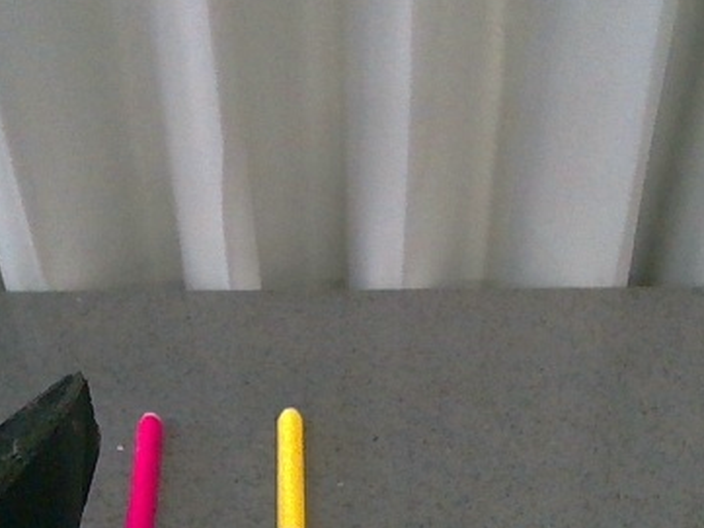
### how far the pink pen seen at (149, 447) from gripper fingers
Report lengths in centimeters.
41.2 cm away.

